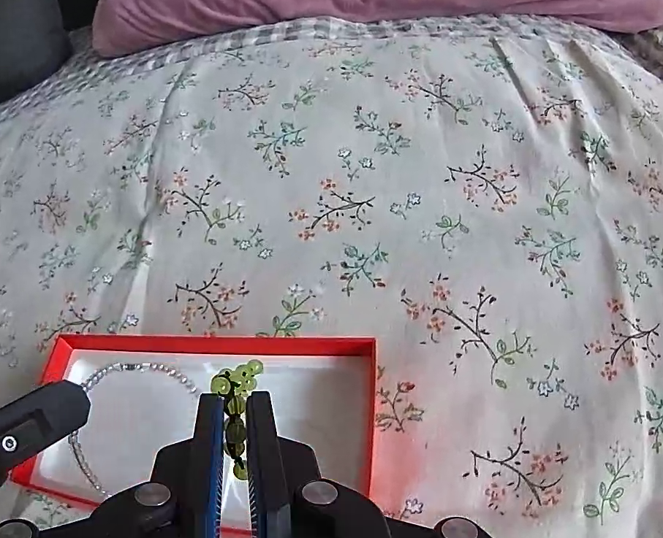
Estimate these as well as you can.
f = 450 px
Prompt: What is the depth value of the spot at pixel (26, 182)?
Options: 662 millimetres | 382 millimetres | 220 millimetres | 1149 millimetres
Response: 382 millimetres

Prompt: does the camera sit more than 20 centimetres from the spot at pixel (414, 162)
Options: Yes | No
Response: Yes

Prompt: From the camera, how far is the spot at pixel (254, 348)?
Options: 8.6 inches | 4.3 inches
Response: 8.6 inches

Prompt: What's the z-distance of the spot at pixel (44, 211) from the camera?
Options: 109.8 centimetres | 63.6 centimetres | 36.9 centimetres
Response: 36.9 centimetres

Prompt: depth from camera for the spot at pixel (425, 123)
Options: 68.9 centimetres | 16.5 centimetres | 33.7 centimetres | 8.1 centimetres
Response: 33.7 centimetres

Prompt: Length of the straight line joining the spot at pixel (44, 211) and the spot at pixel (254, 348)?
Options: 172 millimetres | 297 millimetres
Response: 297 millimetres

